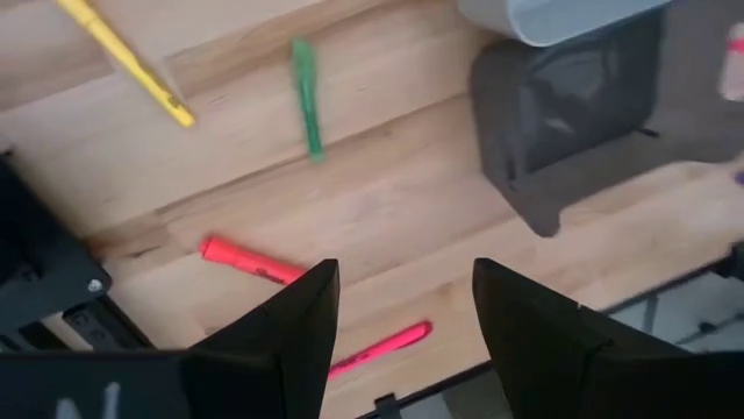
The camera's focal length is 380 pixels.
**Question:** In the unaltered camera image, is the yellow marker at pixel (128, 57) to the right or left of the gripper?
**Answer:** left

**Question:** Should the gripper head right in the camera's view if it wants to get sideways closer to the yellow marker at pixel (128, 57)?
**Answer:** no

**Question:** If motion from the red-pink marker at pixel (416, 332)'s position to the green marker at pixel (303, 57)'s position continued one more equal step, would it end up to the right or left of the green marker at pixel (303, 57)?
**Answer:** left

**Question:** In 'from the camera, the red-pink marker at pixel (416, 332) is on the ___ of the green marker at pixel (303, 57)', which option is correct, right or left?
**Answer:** right

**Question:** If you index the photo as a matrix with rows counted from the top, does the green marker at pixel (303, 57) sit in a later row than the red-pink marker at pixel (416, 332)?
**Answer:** no

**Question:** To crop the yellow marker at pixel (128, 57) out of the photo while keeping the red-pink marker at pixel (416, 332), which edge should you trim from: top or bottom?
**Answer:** top

